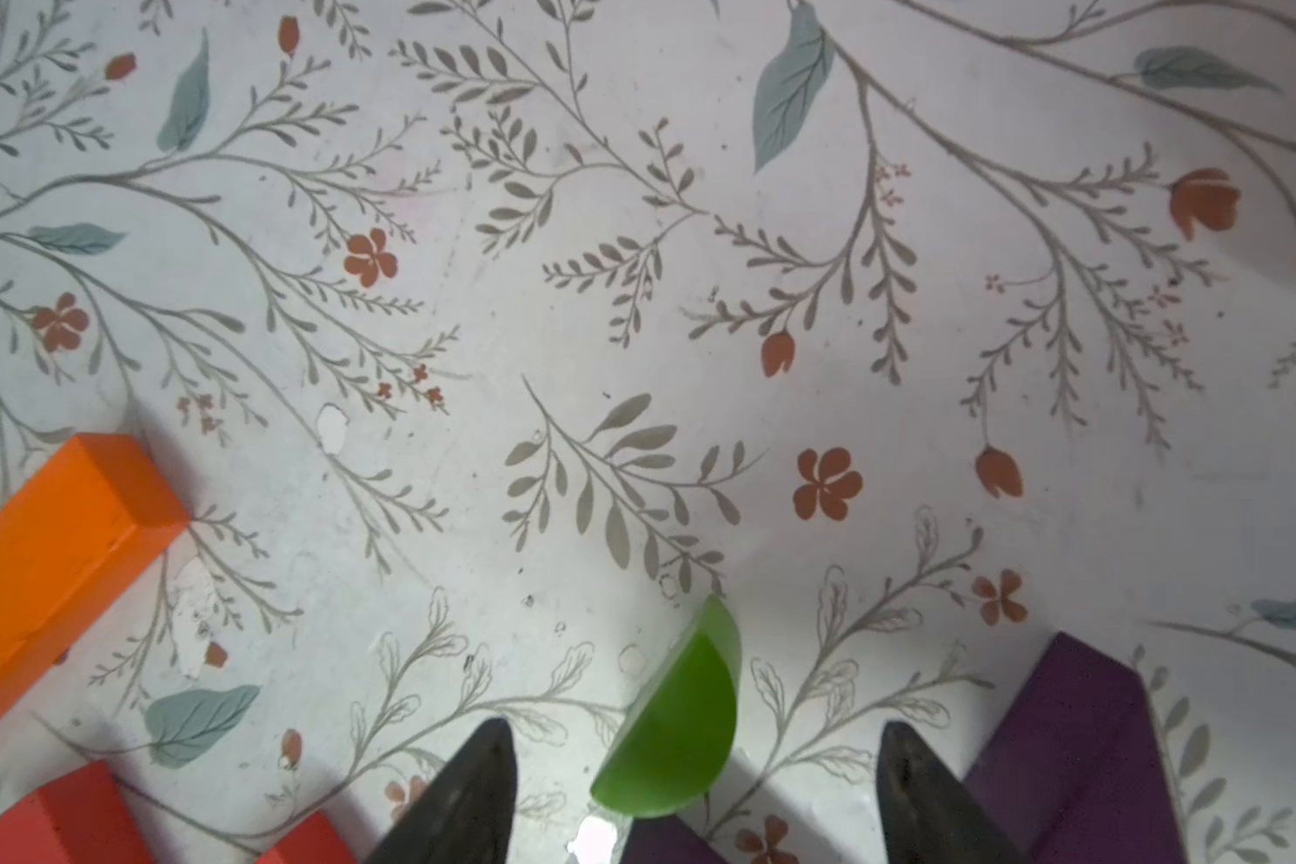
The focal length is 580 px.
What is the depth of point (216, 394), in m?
0.155
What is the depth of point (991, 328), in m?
0.138
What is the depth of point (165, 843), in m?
0.148
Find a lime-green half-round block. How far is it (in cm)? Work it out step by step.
Location: (677, 727)
Edges: (640, 691), (734, 738)
Apparent size = sqrt((734 - 640)^2 + (738 - 691)^2) = 105 px
Real size: about 2.0 cm
Distance = focal length * real size / apparent size = 580 * 2.0 / 105 = 11.0 cm
